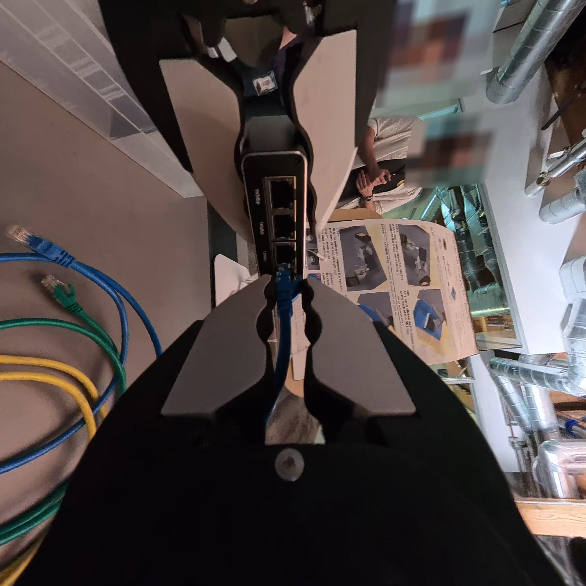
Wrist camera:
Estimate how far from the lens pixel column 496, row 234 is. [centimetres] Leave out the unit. 243.1
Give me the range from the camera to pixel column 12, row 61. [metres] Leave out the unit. 0.209
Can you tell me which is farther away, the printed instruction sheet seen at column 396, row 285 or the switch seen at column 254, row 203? printed instruction sheet
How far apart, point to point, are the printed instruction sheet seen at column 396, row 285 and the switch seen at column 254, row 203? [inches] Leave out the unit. 16.2
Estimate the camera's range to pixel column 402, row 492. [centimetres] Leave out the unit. 4.6
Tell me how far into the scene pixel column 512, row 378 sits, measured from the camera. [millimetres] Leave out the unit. 2613
